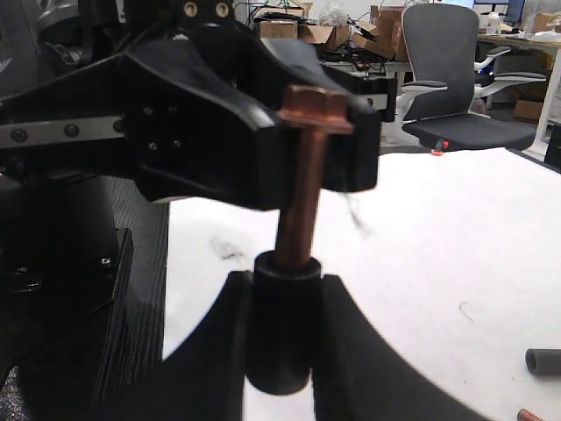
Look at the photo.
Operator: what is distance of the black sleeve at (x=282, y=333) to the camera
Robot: I'd say 109 mm.
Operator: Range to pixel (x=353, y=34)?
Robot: 2447 mm from the camera.
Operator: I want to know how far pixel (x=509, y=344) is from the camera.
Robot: Somewhere near 338 mm.
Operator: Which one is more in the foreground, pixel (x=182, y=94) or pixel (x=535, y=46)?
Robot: pixel (x=182, y=94)
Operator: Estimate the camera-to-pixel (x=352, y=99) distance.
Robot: Its depth is about 104 mm.
